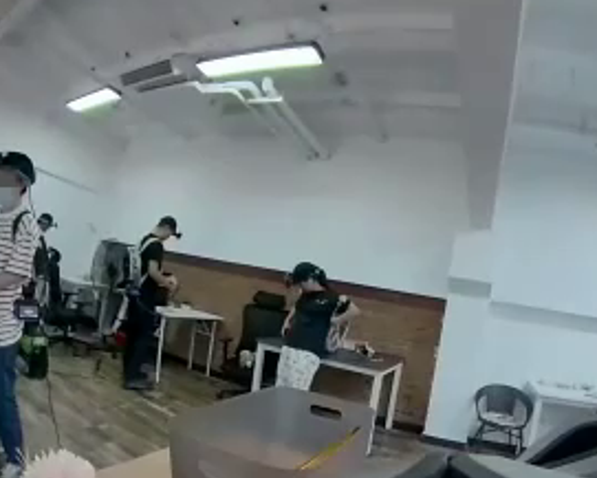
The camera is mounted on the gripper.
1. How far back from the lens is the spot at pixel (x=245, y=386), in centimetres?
352.6 cm.
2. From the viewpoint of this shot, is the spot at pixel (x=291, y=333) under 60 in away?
No.
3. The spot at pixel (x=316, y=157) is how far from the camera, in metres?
3.933 m.
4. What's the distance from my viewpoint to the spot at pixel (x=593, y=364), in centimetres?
203.2 cm.
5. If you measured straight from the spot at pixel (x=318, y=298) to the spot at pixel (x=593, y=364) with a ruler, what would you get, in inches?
101.6 in.
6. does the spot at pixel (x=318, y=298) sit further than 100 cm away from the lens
Yes.
